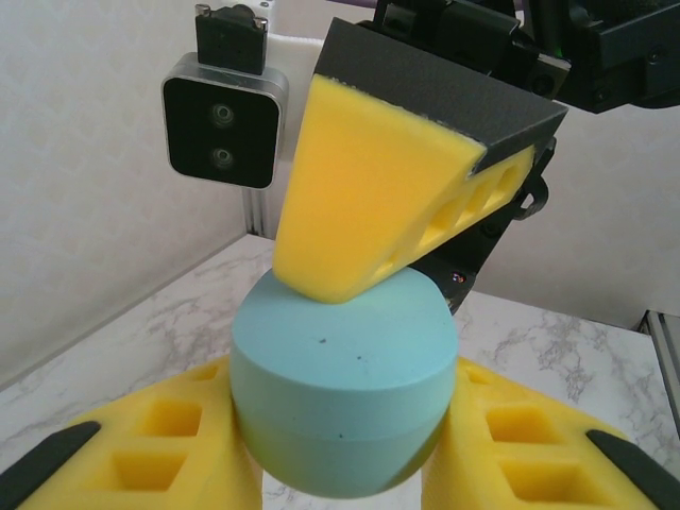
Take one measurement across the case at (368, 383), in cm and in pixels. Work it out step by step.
Actual size ≈ 3.6 cm
Endpoints: (231, 385), (454, 382)
Size in pixels = √((454 - 231)² + (385 - 382)²) = 223 px
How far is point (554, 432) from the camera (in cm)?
6.2
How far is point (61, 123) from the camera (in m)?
0.500
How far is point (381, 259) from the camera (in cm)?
7.2
